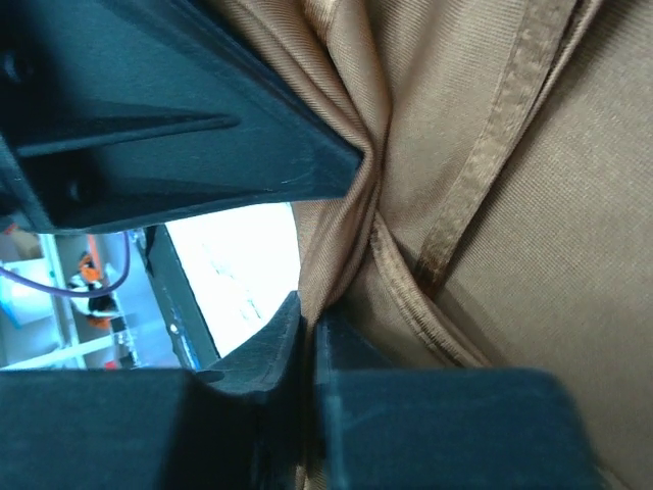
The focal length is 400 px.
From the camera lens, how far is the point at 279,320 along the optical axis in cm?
11.2

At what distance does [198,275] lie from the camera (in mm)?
301

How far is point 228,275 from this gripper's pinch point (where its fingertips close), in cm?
11.2

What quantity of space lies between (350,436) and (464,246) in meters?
0.077

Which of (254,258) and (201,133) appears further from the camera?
(254,258)

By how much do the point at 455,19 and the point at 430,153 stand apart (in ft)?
0.096

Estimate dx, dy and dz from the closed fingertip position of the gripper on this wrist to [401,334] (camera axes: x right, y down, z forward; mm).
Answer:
(27, 6, -32)

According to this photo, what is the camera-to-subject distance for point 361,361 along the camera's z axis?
8.2cm

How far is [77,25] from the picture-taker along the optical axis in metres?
0.085

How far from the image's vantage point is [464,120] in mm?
89

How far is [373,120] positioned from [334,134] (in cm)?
1.1

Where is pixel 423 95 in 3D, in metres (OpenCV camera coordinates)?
(0.023, -0.036, 0.096)

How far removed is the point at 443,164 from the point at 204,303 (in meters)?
0.250

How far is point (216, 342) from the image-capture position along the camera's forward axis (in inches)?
11.80

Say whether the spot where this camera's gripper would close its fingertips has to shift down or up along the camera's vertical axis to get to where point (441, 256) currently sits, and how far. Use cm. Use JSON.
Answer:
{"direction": "up", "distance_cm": 1.7}

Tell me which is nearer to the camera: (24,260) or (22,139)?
(22,139)

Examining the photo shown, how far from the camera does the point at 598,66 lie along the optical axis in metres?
0.068

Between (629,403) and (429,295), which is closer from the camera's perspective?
(629,403)

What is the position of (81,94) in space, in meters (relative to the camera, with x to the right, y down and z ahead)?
(-0.059, -0.036, 0.094)

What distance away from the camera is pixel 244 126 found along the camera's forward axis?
9.8 cm

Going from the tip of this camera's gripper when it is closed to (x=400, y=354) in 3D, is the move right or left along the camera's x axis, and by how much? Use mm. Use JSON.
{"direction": "right", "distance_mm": 27}

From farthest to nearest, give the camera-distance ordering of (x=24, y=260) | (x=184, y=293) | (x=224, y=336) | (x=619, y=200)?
(x=24, y=260) → (x=184, y=293) → (x=224, y=336) → (x=619, y=200)

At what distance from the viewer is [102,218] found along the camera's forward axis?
10.4 centimetres

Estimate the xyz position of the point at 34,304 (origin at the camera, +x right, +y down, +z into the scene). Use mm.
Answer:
(-1483, 289, 1989)

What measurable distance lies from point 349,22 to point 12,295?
7.885 feet

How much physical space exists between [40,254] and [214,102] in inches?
103.59

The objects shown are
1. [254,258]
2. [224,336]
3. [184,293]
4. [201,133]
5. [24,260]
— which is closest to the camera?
[201,133]
